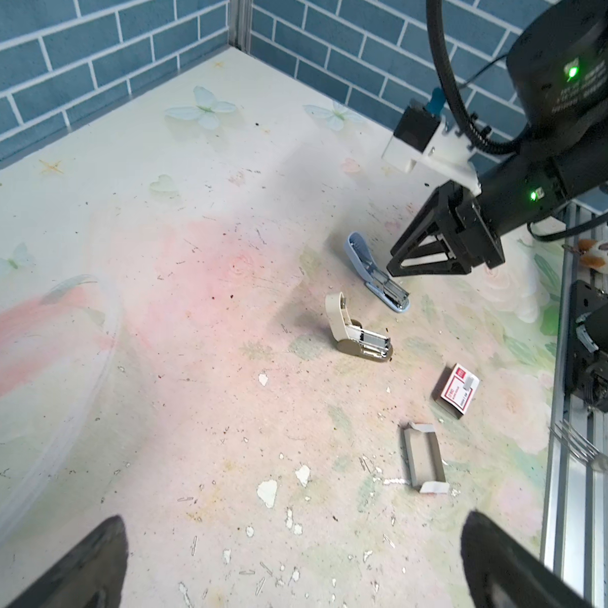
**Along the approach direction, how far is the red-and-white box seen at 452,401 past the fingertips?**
0.232m

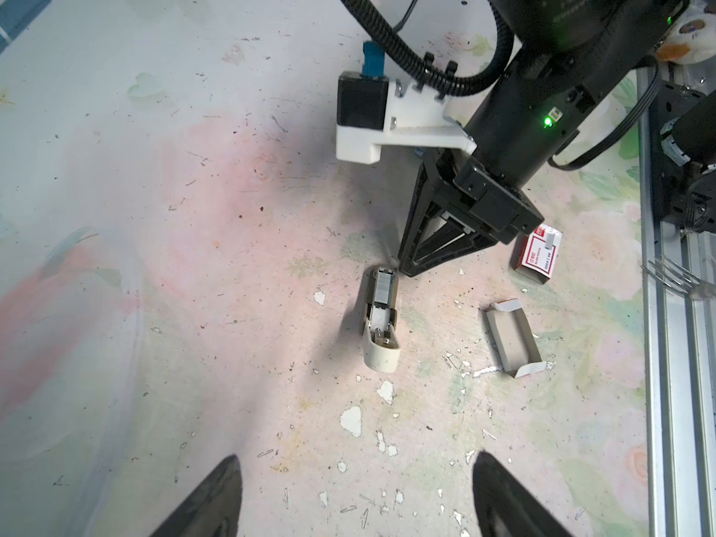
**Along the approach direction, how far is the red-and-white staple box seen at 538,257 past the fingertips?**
0.206m

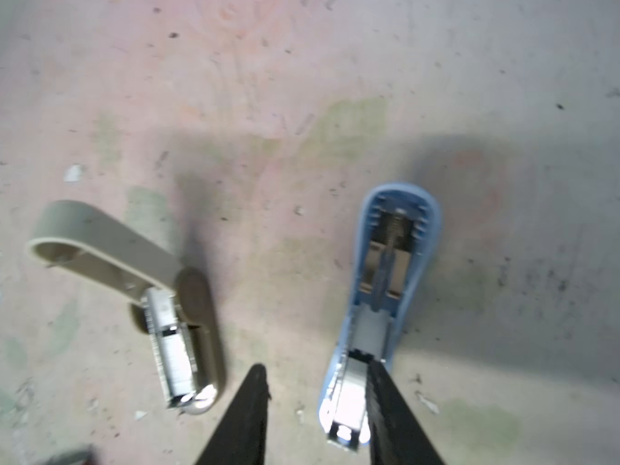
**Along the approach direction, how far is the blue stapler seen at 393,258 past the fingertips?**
0.040m

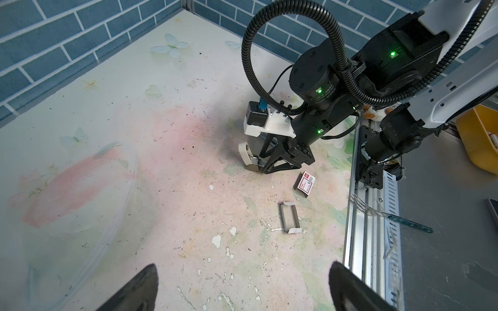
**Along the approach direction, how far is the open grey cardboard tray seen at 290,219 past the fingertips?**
0.221m

